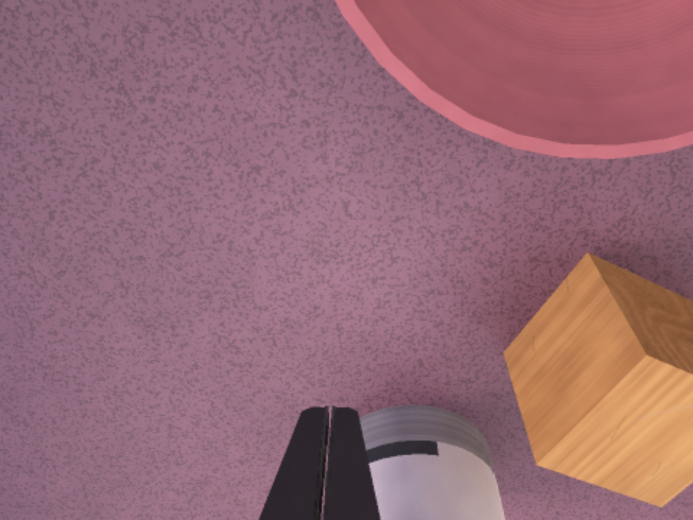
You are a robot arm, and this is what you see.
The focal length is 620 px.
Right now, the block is 7.3 cm from the gripper tips.
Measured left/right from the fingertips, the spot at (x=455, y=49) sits 2.5 cm to the right.
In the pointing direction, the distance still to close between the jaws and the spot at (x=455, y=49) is 4.3 cm.
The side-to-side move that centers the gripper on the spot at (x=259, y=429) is 3.1 cm to the left.
